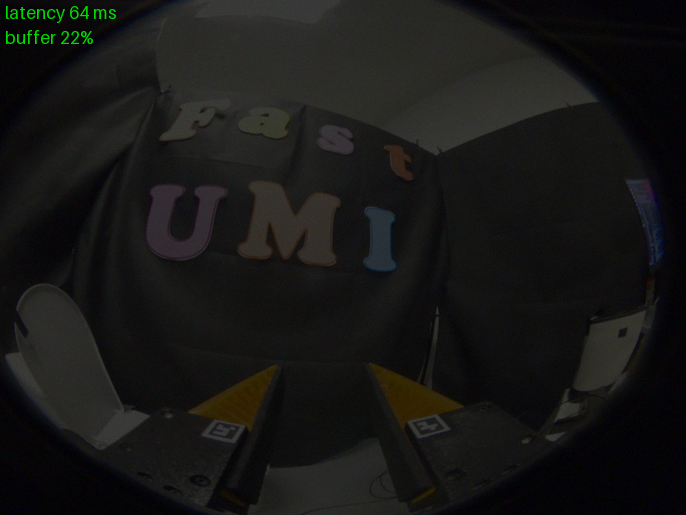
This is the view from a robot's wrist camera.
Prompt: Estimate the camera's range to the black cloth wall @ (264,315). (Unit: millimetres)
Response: 751

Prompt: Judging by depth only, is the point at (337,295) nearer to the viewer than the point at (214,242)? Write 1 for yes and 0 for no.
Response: 0

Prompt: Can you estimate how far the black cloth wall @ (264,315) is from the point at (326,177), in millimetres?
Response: 717

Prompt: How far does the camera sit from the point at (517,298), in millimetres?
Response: 714

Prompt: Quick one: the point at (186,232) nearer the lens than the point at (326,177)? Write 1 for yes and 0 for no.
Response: 1

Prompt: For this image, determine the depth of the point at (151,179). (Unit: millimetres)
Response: 661

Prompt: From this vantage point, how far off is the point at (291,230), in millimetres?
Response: 846

